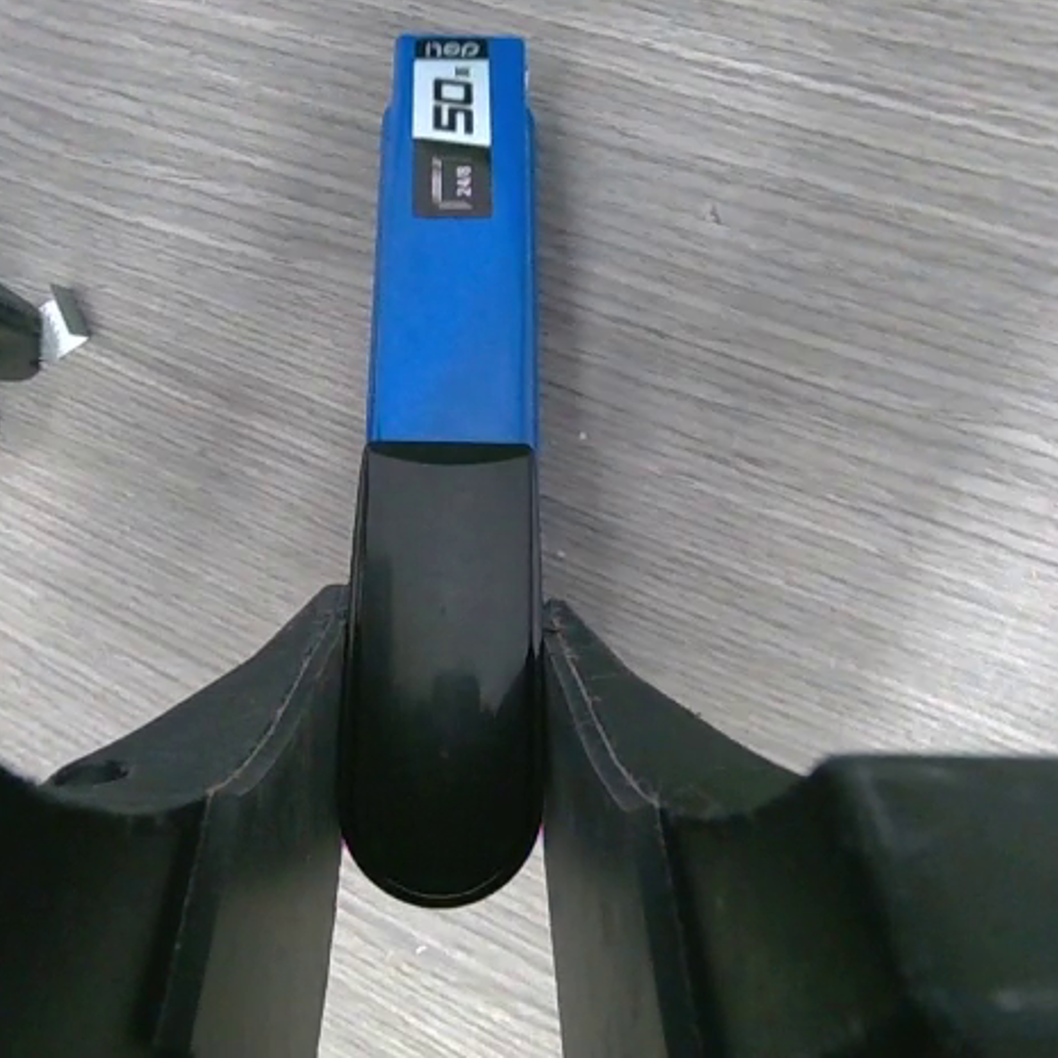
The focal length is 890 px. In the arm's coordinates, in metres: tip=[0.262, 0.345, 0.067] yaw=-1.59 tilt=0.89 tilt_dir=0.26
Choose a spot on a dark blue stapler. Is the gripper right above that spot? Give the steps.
Dark blue stapler: pixel (460, 242)
Where the gripper would land: (444, 618)
Error right in the picture ~ 0.004 m
Error up in the picture ~ 0.061 m
Picture right, in the arm's axes = (cos(yaw), sin(yaw)) = (cos(-1.59), sin(-1.59)) = (-0.019, -1.000)
Picture up, in the arm's axes = (-sin(yaw), cos(yaw)) = (1.000, -0.019)
Move = error right * picture right + error up * picture up = 0.004 * (-0.019, -1.000) + 0.061 * (1.000, -0.019) = (0.061, -0.005) m
New position = tip + move = (0.262, 0.345) + (0.061, -0.005) = (0.323, 0.340) m
Distance to move = sqrt(0.061**2 + (-0.005)**2) = 0.061 m
Lined up (within 0.02 m)? 0.061 >= 0.02, so no
